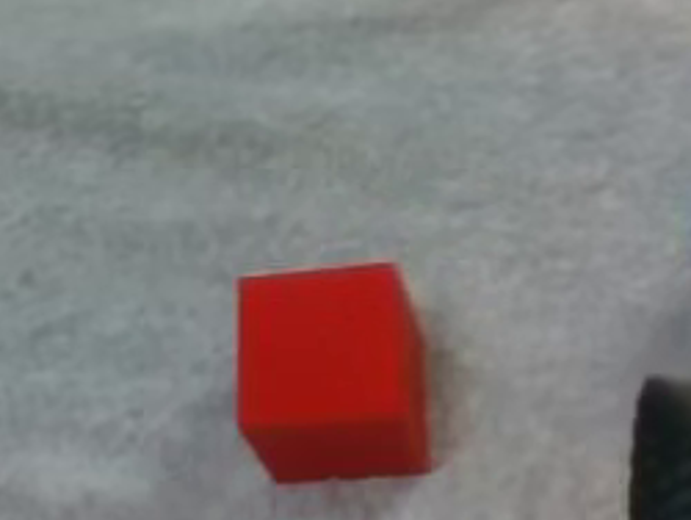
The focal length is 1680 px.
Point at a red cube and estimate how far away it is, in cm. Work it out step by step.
Position in the image: (333, 352)
Endpoints: (323, 270), (337, 477)
Size in pixels = √((337 − 323)² + (477 − 270)²) = 207 px
True size ≈ 5.1 cm
Depth = focal length × true size / size in pixels = 1680 × 5.1 / 207 = 41.4 cm
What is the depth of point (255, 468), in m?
0.421
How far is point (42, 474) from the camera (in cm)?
43.5
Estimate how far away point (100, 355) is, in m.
0.450
